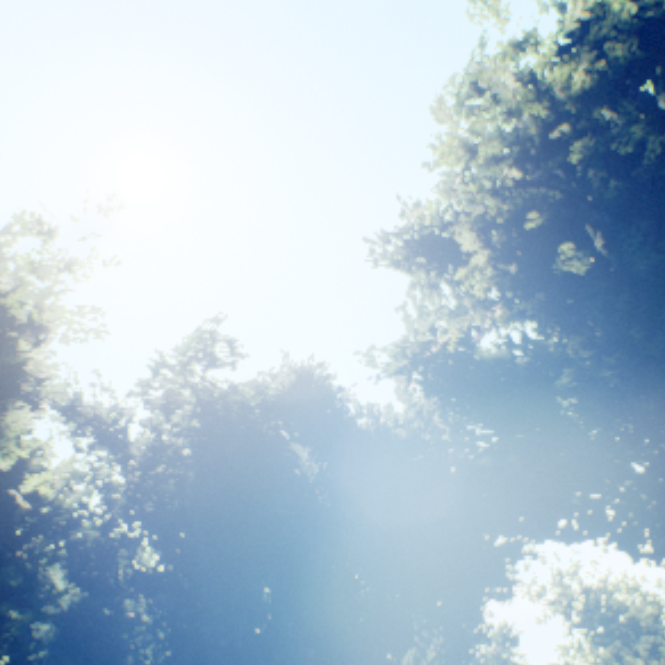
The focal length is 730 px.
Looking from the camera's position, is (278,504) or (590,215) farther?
(278,504)

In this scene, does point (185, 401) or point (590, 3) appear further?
point (185, 401)

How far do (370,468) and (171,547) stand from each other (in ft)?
39.4

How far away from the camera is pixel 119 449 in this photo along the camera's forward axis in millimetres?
38866

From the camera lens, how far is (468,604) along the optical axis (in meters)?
38.5

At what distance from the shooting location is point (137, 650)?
113ft

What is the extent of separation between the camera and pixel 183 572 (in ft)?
134

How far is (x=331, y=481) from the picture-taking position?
37649 millimetres

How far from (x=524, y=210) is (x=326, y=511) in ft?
59.6

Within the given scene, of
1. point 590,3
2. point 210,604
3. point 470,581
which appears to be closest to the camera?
point 590,3

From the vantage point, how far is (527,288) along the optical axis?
108 feet

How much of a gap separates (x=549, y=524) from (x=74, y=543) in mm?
24137

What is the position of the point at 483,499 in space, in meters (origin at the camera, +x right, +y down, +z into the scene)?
(6.46, 7.25, 30.31)

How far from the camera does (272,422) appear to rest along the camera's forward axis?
135ft

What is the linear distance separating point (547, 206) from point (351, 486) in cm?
1770

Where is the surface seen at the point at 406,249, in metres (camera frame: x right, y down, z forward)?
(3.66, -3.86, 36.22)

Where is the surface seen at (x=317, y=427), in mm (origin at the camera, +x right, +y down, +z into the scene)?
(-752, 5182, 38192)

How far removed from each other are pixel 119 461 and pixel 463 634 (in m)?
21.5

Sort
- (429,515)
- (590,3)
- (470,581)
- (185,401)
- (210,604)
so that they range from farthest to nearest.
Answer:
(185,401) > (210,604) > (429,515) > (470,581) > (590,3)

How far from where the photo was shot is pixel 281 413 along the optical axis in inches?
1532

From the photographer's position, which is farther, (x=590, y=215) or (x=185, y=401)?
(x=185, y=401)

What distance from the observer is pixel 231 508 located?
35.1 m

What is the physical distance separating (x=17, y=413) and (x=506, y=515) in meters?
17.7
